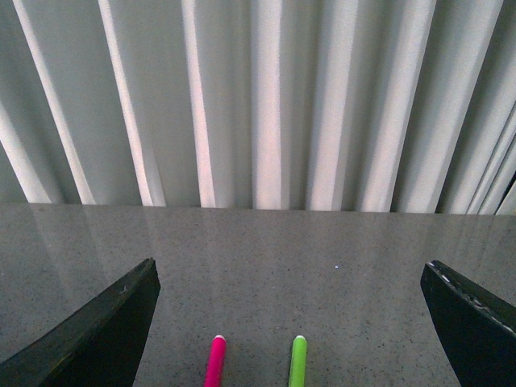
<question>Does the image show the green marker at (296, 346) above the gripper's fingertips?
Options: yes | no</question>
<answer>no</answer>
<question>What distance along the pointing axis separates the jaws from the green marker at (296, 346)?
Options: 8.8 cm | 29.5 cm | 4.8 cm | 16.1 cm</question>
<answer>16.1 cm</answer>
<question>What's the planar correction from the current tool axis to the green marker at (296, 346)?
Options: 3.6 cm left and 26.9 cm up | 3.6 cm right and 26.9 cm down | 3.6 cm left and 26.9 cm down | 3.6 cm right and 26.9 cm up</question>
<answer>3.6 cm right and 26.9 cm down</answer>
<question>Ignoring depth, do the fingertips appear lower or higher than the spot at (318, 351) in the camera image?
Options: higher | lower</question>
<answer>higher</answer>
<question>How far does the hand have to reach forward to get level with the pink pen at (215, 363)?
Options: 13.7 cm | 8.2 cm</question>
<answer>13.7 cm</answer>
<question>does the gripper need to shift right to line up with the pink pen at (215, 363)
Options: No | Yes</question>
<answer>No</answer>
